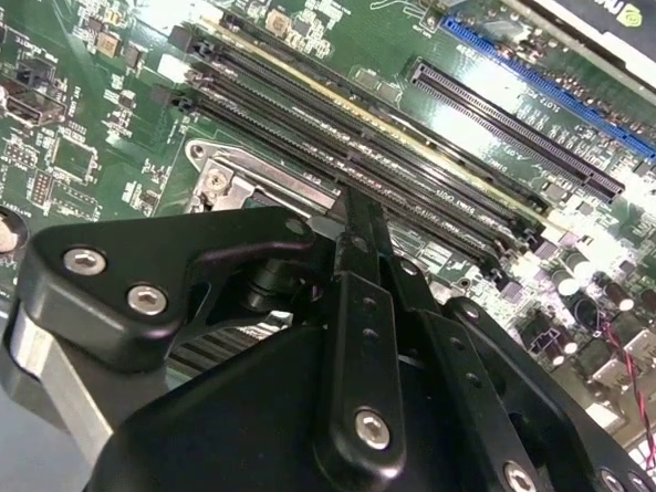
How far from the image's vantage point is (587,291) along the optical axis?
7.58 inches

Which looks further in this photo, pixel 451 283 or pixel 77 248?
pixel 451 283

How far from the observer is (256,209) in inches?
4.27

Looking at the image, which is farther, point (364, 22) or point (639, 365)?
point (639, 365)

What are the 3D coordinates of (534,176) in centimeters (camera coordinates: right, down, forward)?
(8.2, -2.8, 17.2)

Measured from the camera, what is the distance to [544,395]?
0.317ft

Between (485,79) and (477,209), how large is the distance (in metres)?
0.05

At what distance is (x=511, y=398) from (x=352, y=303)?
46 mm

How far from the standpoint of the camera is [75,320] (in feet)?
0.21

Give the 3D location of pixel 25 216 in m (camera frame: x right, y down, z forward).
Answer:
(-0.137, -0.014, 0.196)

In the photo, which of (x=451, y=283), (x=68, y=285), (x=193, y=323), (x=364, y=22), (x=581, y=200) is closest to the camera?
(x=68, y=285)

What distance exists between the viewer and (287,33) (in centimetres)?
15.5

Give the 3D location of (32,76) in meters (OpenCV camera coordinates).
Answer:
(-0.109, -0.063, 0.159)

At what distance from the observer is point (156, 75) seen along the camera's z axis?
0.16m

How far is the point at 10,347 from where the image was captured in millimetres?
74

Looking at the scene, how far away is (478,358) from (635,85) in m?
0.07

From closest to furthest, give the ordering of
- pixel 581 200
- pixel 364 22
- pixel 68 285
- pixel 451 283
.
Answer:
pixel 68 285 → pixel 364 22 → pixel 581 200 → pixel 451 283

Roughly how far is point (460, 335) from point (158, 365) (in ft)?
0.21

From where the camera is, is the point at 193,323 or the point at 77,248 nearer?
the point at 77,248

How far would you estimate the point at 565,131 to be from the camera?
163 mm

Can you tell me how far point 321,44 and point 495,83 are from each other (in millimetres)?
64

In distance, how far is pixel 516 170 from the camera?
0.17 metres
